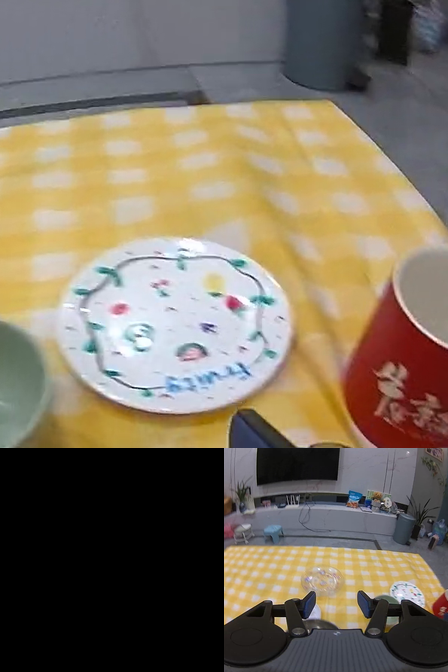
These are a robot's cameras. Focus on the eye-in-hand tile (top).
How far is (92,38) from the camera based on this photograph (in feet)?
5.285

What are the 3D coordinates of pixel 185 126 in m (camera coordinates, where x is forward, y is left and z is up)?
(0.572, 0.037, 0.100)

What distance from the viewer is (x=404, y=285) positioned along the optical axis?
28.3 cm

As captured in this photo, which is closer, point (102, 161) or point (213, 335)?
point (213, 335)

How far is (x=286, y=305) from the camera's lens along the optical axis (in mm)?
362

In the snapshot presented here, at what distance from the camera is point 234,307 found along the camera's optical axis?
0.369m

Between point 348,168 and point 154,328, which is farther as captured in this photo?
point 348,168

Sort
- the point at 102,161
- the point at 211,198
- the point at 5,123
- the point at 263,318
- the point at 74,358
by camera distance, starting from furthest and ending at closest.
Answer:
the point at 5,123, the point at 102,161, the point at 211,198, the point at 263,318, the point at 74,358

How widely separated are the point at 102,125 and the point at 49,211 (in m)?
0.156

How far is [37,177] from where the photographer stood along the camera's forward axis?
0.490 meters

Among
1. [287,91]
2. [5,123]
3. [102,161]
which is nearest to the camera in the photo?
[102,161]

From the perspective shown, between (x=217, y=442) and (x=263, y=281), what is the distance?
0.122 meters

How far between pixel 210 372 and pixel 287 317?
0.206 feet

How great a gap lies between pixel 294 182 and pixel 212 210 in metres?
0.100

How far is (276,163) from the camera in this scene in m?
0.521

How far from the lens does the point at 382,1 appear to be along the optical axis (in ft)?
5.935

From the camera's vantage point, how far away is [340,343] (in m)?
0.352

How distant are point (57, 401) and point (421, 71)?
185.2 cm

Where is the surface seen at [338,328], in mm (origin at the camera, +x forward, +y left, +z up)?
(365, -77, -66)

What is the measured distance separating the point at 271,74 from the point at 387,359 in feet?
5.061

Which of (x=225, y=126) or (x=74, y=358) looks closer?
(x=74, y=358)

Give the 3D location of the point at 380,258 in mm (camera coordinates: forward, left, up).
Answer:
(426, -122, -24)

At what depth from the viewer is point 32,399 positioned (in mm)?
273
